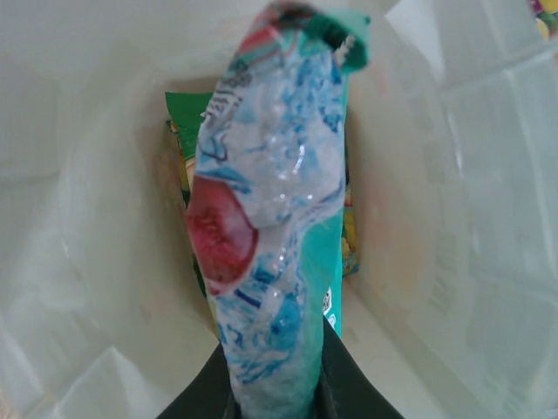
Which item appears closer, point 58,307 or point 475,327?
point 58,307

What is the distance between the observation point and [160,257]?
0.221m

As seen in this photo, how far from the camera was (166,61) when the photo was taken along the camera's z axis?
169 mm

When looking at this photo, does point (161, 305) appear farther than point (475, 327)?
Yes

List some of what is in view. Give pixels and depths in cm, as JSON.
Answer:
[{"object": "teal packet", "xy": [279, 227], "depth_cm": 5.7}, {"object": "green packet", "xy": [180, 131], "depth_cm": 22.2}]

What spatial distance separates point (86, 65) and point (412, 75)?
13.6 centimetres

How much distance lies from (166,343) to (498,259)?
0.161m

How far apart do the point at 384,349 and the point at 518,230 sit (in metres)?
0.119

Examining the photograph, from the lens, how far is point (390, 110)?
7.41 inches

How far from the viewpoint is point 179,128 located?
0.222 m

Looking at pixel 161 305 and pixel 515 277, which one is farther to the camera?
pixel 161 305

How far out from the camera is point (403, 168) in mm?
195

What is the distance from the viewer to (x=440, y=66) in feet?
0.442

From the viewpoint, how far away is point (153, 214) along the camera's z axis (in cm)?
22.6

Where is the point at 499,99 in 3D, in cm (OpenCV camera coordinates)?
(7.6, -3.7, 11.4)

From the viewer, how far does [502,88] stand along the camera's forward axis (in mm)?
111

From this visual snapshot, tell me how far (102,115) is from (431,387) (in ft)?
0.656

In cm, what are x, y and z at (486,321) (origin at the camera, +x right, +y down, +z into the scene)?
(8.9, 4.8, 14.3)
